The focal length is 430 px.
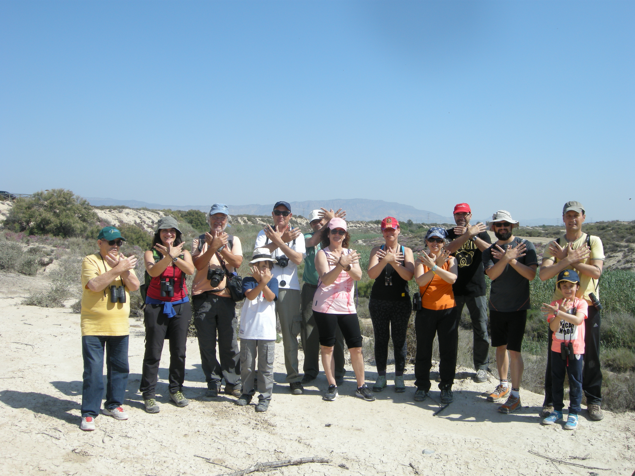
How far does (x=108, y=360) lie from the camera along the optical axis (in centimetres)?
418

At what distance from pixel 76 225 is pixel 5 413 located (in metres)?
21.0

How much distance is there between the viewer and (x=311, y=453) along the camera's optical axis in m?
3.78

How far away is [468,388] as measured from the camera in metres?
5.58

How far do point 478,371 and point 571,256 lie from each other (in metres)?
2.26

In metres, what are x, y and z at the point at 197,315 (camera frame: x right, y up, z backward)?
(-1.32, -0.86, -4.77)

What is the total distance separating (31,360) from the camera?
19.5ft

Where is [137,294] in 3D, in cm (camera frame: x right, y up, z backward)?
(-427, -135, -1026)

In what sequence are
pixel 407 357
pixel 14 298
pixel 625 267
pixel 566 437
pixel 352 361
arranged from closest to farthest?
pixel 566 437 → pixel 352 361 → pixel 407 357 → pixel 14 298 → pixel 625 267

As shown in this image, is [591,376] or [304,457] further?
[591,376]

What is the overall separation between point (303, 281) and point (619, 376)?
5.57 metres

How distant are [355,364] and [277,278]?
4.38 feet

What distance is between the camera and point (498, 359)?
5023mm

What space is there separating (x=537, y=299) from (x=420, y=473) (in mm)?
9716

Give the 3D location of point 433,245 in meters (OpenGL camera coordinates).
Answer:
(1.31, -0.09, -4.87)

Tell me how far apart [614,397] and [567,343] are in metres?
1.56

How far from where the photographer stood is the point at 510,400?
4.79 meters

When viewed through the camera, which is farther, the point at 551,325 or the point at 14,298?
the point at 14,298

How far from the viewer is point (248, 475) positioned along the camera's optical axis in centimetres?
337

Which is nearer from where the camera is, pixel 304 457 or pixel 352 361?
pixel 304 457

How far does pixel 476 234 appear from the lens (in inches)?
203

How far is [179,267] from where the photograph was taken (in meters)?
4.52

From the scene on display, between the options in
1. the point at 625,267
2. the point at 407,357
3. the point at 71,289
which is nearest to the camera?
the point at 407,357
